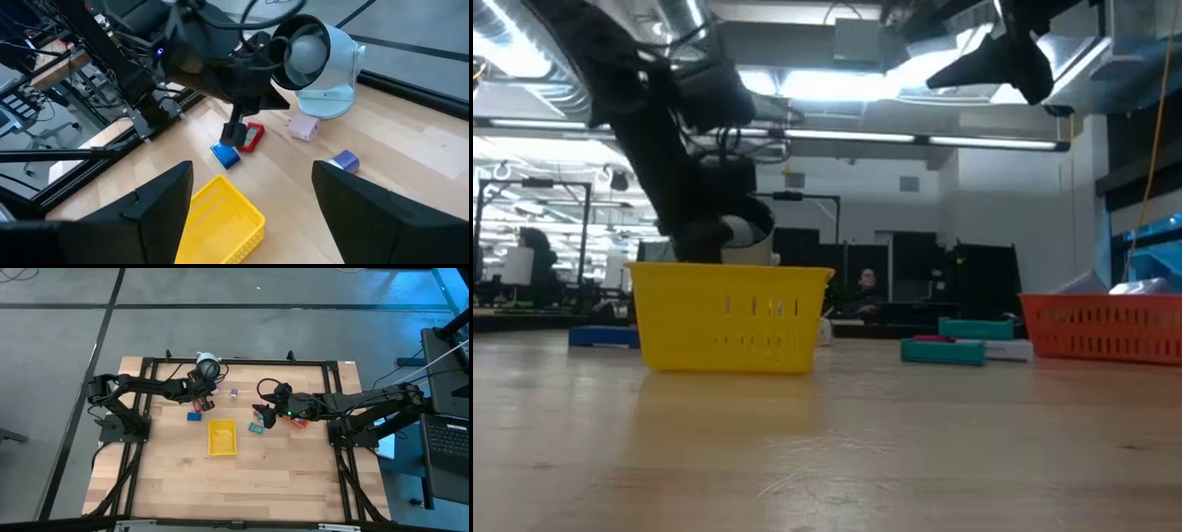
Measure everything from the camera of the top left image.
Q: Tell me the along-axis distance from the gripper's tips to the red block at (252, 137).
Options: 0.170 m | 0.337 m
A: 0.337 m
